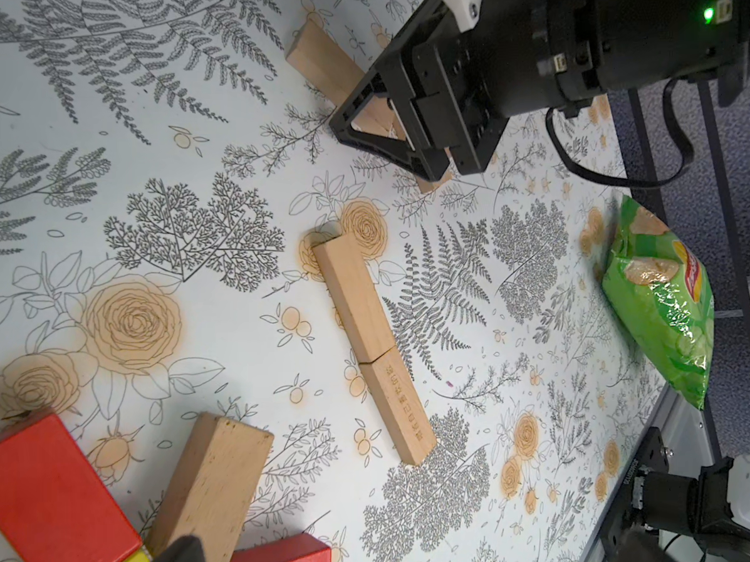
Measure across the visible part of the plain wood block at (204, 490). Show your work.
Physical size ≈ 3.7 cm
Opposite edges: (171, 478), (248, 506)
Size in pixels = √((248 − 171)² + (506 − 478)²) = 82 px
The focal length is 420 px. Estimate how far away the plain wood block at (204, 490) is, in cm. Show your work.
Depth = focal length × physical size / size in pixels = 420 × 3.7 / 82 = 19.0 cm
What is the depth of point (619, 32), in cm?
16.8
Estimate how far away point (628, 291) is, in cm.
48.6
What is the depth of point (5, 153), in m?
0.171
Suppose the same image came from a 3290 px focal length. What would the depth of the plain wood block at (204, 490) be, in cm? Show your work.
Depth = focal length × physical size / size in pixels = 3290 × 3.7 / 82 = 148.5 cm
